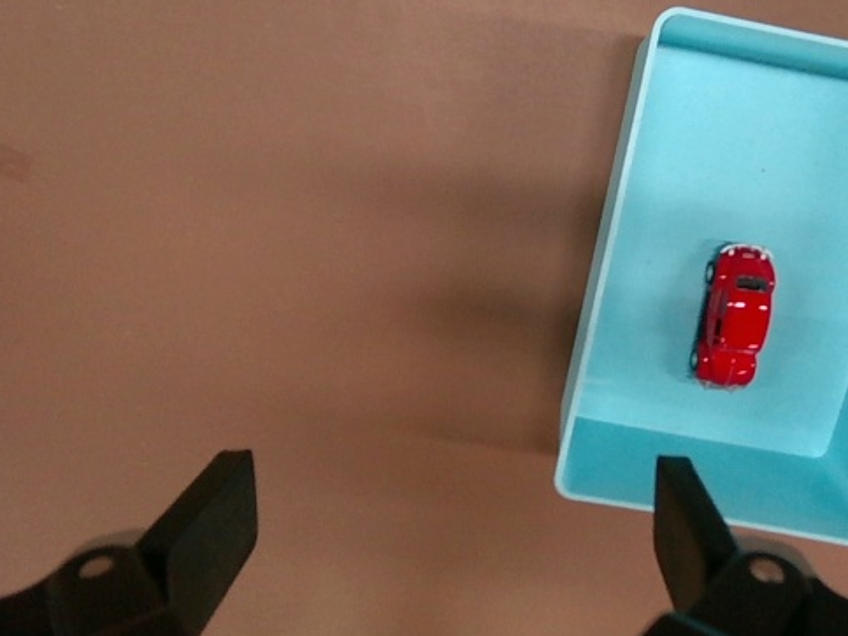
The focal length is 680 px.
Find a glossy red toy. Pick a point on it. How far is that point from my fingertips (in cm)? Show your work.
Where the fingertips would meet: at (461, 473), depth ≈ 16.4 cm
Glossy red toy: at (741, 274), depth ≈ 47.0 cm
Forward = object depth - fingertip depth = 47.0 - 16.4 = 30.6 cm
Right of the fingertips ≈ 17.4 cm
Down from the fingertips ≈ -2.6 cm
Total distance = √(forward² + right² + down²) = √(30.6² + 17.4² + (-2.6)²) = 35.3 cm
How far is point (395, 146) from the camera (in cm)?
50.1
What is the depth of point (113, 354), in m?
0.539
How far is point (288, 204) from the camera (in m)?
0.511
